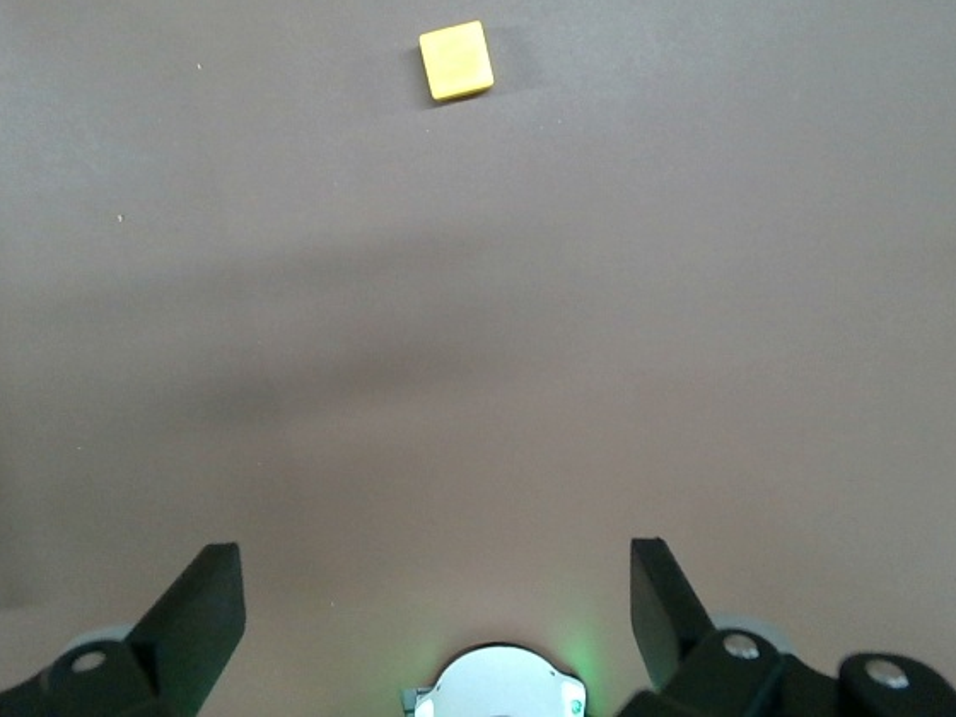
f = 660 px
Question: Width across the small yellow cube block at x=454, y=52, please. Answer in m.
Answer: 0.049 m wide.

